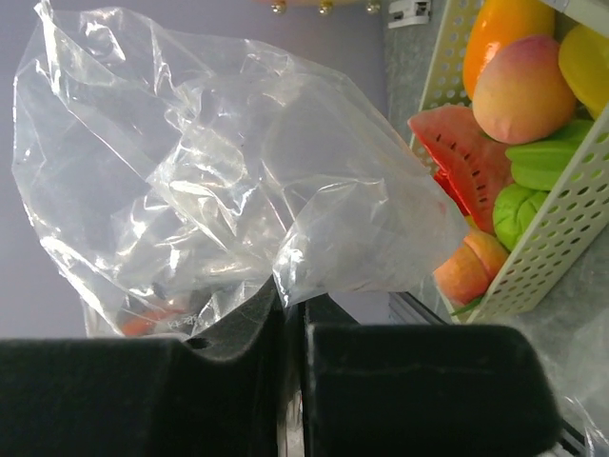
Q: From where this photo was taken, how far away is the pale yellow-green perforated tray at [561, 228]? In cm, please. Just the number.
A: 28
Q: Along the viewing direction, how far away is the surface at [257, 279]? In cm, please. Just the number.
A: 14
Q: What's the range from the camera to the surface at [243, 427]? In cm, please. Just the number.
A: 6
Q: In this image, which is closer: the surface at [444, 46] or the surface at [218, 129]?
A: surface at [218, 129]
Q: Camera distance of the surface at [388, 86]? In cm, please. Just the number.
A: 72
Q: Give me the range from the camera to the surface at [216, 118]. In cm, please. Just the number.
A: 15
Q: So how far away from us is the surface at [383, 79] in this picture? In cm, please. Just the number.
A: 76
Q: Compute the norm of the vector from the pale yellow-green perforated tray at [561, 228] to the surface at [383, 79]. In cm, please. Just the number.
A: 57
